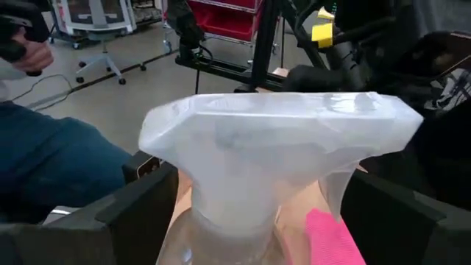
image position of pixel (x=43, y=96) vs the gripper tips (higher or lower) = higher
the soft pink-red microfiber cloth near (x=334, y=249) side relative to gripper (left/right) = right
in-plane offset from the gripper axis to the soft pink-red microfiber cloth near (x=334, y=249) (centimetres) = right 12; down 19
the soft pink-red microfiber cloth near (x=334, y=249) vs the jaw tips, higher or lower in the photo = lower
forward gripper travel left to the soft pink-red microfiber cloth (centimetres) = 14
